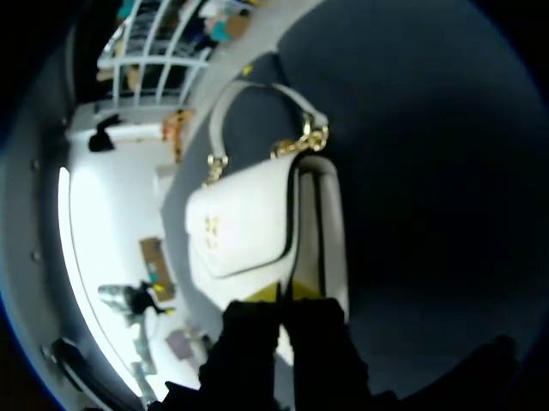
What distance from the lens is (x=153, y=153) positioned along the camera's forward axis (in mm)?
2426

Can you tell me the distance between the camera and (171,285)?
2034 mm

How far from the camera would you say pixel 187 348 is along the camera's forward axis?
222.9 cm

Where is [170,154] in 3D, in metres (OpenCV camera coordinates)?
(-1.997, -1.039, 2.686)

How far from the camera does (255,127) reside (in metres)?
0.18

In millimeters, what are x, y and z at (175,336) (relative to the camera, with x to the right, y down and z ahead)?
(-1822, 2109, 2168)

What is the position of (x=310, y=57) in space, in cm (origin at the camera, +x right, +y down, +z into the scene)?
(2.4, -13.5, 11.5)

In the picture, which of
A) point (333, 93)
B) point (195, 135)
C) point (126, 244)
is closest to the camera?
point (333, 93)

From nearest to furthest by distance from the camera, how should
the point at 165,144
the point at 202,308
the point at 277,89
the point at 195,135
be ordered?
the point at 277,89 → the point at 195,135 → the point at 202,308 → the point at 165,144

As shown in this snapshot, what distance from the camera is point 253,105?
0.581 ft

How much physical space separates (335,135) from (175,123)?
3.55 meters

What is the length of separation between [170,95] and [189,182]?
3.77 m

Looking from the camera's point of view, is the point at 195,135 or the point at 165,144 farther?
the point at 165,144

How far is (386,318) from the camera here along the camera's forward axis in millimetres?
105

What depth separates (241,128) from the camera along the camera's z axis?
7.82 inches

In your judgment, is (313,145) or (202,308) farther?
(202,308)

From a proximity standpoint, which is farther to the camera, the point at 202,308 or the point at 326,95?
the point at 202,308

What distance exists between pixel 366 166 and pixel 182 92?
3838 mm

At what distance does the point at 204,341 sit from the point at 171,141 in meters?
3.57

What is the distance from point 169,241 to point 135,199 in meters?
2.19

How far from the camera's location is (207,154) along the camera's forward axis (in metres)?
0.28

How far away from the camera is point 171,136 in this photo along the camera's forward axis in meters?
2.65
